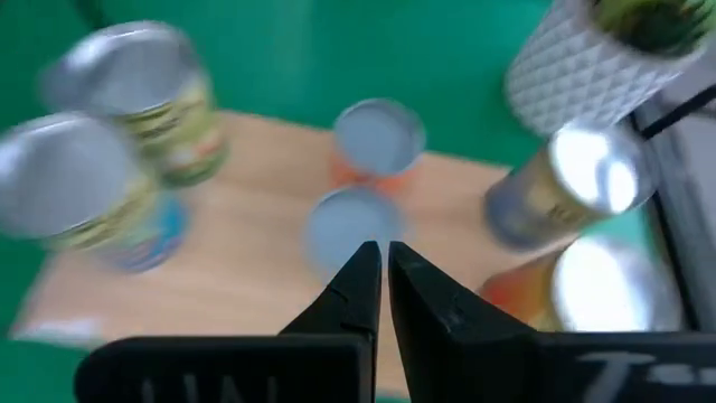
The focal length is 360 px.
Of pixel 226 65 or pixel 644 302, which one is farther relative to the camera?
pixel 226 65

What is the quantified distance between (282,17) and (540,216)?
1.178ft

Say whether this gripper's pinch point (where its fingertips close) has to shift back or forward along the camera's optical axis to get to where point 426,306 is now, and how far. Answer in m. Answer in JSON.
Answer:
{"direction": "back", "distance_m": 0.042}

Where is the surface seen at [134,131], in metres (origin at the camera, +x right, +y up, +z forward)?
(-0.129, 0.039, 0.211)

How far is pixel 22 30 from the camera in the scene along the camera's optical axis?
14.62 inches

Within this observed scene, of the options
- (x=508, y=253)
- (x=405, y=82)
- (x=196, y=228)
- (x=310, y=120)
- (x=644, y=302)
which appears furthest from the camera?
(x=405, y=82)

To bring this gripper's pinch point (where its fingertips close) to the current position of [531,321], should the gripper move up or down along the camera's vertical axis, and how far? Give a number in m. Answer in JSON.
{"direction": "down", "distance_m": 0.052}

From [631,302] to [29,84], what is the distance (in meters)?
0.522

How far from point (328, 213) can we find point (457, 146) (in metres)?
0.206

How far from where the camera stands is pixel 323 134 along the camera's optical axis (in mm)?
322

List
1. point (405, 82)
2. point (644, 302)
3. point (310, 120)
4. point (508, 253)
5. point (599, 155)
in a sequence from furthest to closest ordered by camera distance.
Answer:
point (405, 82)
point (310, 120)
point (508, 253)
point (599, 155)
point (644, 302)

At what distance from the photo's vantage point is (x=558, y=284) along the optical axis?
196 mm

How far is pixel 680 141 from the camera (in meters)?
0.426

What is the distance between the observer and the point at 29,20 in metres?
0.377

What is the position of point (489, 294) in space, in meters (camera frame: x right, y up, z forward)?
(0.099, -0.071, 0.267)

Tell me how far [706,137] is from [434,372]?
56.3 centimetres

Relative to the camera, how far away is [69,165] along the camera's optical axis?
0.604 feet

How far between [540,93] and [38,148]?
40.8 centimetres

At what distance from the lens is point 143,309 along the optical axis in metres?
0.250

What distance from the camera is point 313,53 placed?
41.2 centimetres

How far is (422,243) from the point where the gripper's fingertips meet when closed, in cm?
19.3

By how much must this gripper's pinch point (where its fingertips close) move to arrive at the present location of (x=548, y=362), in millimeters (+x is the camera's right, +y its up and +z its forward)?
(9, 2, -73)

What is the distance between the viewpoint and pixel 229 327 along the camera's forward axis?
25.3 cm

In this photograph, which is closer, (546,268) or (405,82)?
(546,268)

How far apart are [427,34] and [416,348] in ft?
1.467

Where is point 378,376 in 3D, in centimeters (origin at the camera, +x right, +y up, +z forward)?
(1.6, -12.5, 25.4)
